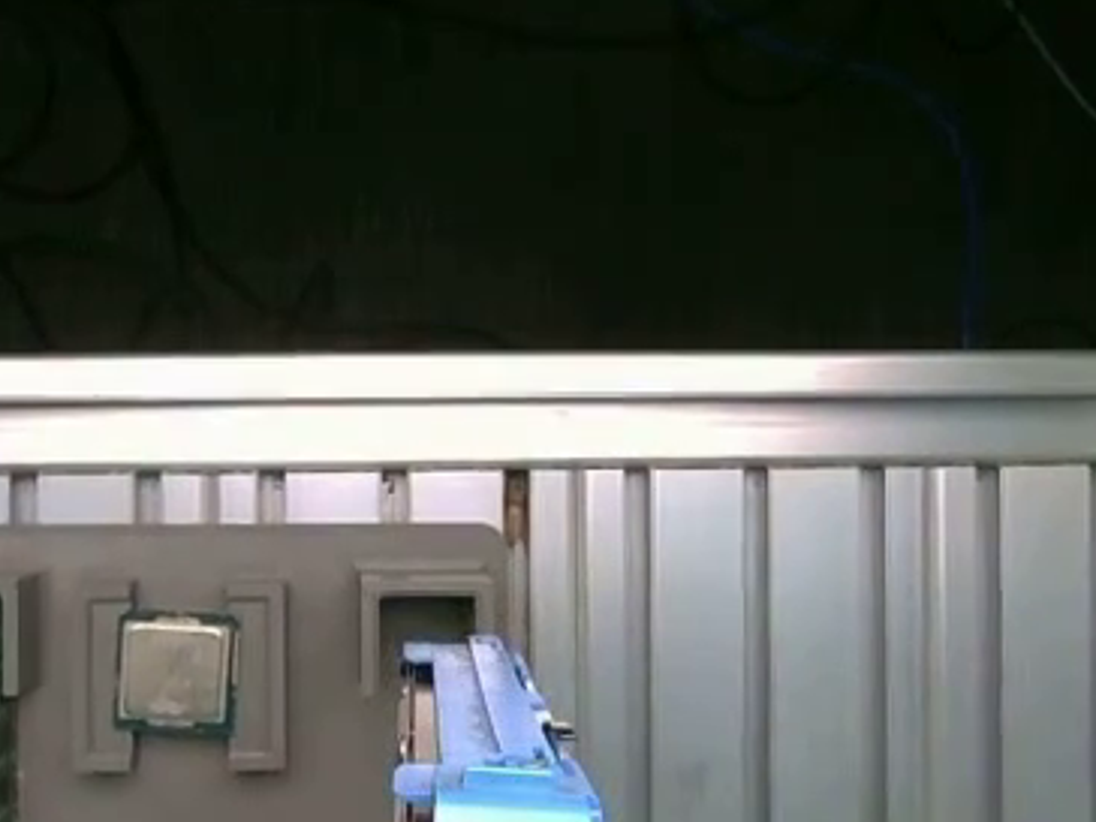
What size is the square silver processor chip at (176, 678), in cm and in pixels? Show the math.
True size ≈ 3.5 cm
Opposite edges: (174, 728), (179, 614)
Apparent size = √((179 - 174)² + (728 - 614)²) = 114 px
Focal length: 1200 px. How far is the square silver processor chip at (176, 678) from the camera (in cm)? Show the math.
Depth = focal length · true size / apparent size = 1200 · 3.5 / 114 = 36.8 cm
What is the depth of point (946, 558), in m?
0.40
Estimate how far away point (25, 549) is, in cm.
37.1
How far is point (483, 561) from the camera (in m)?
0.36
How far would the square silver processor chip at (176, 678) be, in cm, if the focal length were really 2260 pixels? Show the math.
Depth = focal length · true size / apparent size = 2260 · 3.5 / 114 = 69.4 cm
